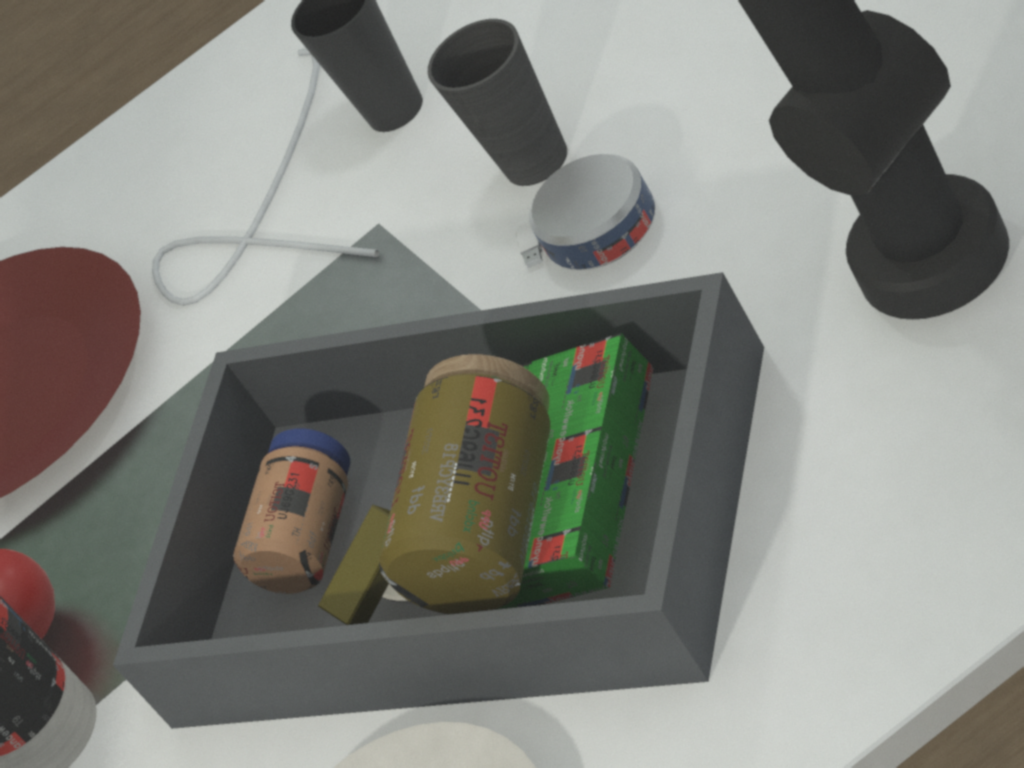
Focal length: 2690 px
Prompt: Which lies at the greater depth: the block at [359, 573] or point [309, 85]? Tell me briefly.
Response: Point [309, 85] is further away.

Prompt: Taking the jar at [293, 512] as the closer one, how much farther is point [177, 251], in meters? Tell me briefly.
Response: About 0.33 meters further away.

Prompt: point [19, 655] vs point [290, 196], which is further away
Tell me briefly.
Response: Point [290, 196] is further.

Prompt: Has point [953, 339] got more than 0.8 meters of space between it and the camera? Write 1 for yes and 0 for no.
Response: 1

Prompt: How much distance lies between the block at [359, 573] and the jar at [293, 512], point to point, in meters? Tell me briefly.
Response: Somewhere around 0.08 meters.

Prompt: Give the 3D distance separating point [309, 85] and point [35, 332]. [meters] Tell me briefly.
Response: It's about 0.29 meters.

